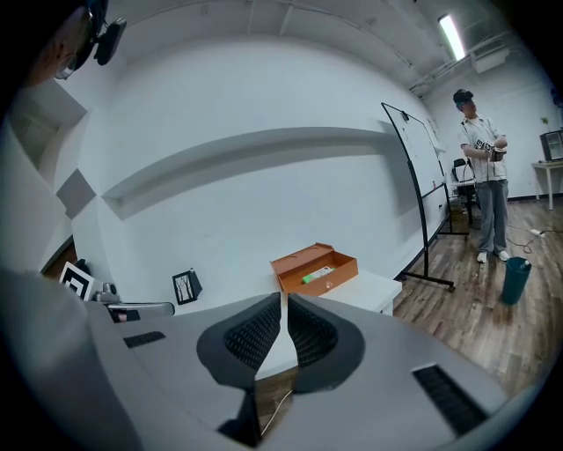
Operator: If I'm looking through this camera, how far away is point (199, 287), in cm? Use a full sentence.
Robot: Point (199, 287) sits 56.1 centimeters from the camera.
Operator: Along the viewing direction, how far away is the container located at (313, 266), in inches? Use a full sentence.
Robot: In camera coordinates, the container located at (313, 266) has a depth of 18.6 inches.
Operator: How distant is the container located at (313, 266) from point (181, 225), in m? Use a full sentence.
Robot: Going straight from point (181, 225) to the container located at (313, 266) covers 0.654 meters.
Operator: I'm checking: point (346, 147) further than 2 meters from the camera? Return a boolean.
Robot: False
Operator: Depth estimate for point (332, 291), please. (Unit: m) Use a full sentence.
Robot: Point (332, 291) lies at roughly 0.348 meters from the camera.
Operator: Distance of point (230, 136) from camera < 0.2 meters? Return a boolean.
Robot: False
